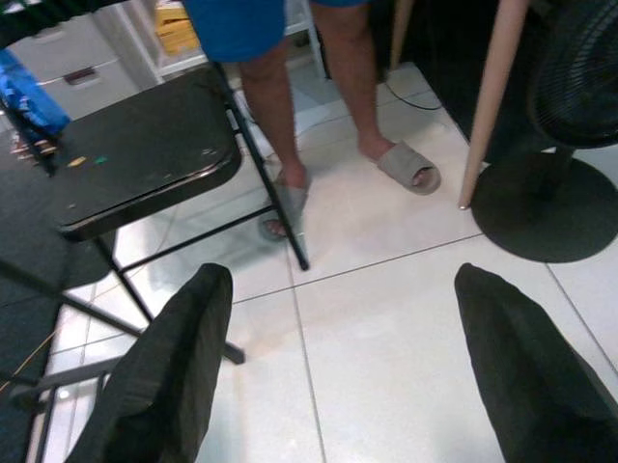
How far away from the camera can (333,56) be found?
82.5 cm

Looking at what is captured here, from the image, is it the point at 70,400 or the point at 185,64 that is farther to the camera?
the point at 185,64

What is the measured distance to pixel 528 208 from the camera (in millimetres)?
883

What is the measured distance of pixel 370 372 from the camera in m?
0.808

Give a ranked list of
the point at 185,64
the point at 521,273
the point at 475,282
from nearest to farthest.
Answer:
the point at 475,282 < the point at 521,273 < the point at 185,64

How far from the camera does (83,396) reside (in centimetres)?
87.4

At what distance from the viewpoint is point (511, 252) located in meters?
0.864

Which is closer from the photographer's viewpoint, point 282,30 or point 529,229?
point 282,30

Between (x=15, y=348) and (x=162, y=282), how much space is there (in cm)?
37.5

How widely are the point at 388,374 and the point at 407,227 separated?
0.361 meters

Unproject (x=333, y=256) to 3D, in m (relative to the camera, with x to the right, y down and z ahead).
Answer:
(0.053, 0.059, 0.957)

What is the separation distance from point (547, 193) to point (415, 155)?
310mm

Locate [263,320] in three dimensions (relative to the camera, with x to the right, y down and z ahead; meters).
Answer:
(-0.117, 0.210, 0.914)

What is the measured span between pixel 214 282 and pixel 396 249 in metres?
0.885

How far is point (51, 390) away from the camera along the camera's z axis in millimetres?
758

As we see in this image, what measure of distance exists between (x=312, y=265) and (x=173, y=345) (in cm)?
88.5

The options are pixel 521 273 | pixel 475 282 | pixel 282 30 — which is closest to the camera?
pixel 475 282

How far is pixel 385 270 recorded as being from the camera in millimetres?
926

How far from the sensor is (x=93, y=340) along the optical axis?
36.88 inches

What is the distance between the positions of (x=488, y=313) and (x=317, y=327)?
82.3 cm

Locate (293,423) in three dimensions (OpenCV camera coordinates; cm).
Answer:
(-3.9, 39.1, 78.1)

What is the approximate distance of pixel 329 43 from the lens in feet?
2.623
